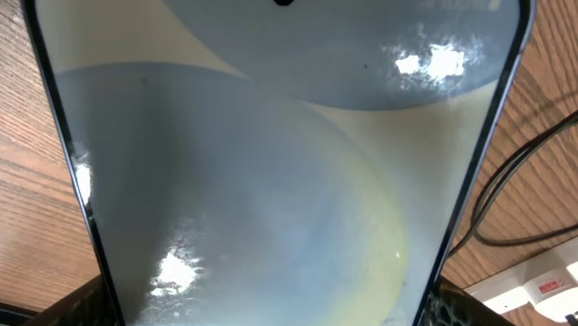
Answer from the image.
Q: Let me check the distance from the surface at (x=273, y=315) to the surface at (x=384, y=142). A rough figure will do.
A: About 49 mm apart.
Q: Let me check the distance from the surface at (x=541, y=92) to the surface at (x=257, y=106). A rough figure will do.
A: About 272 mm apart.
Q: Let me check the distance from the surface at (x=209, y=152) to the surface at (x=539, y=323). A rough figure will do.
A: About 706 mm apart.
